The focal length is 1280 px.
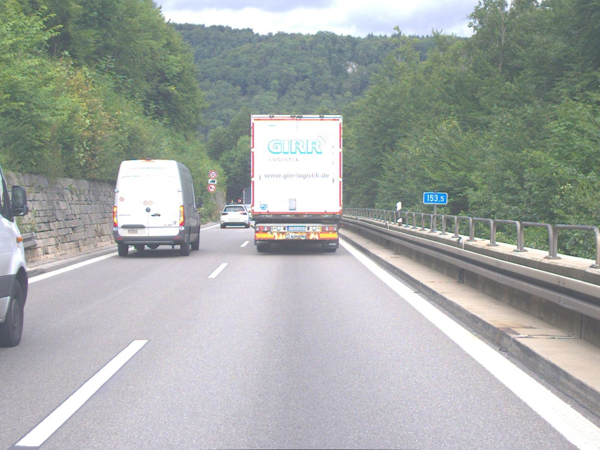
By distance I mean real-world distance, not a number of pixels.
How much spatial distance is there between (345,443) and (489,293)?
11265mm

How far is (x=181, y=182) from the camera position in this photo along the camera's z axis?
3345 cm

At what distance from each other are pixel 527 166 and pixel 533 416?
3896cm

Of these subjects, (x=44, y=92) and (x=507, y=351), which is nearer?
(x=507, y=351)

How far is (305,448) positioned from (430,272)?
16.7 metres

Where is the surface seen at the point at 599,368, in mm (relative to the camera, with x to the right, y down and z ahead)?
(2485, 1183, 10678)

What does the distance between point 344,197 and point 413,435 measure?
87.7 ft

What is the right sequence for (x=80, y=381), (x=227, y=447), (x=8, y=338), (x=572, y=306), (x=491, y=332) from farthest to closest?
(x=491, y=332) > (x=572, y=306) > (x=8, y=338) > (x=80, y=381) > (x=227, y=447)

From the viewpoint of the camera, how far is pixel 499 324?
14504mm

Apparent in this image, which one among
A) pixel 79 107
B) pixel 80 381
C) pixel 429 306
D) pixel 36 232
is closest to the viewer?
pixel 80 381

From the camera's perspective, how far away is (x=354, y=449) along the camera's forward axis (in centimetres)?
797

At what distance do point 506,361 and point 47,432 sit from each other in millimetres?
5318

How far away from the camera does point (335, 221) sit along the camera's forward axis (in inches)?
1391

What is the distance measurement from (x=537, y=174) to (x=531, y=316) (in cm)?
2953

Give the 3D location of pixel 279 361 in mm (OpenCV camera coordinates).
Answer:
(-199, 1285, 12186)

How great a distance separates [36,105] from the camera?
113ft

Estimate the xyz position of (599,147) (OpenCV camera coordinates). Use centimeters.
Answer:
(889, -227, 3812)

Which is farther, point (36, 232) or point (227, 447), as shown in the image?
point (36, 232)

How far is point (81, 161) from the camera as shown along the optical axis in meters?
40.5

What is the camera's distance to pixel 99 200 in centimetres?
4248

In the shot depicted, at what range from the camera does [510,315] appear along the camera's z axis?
1542 centimetres

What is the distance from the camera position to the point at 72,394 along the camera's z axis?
10.0 meters

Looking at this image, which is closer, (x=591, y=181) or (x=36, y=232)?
(x=36, y=232)
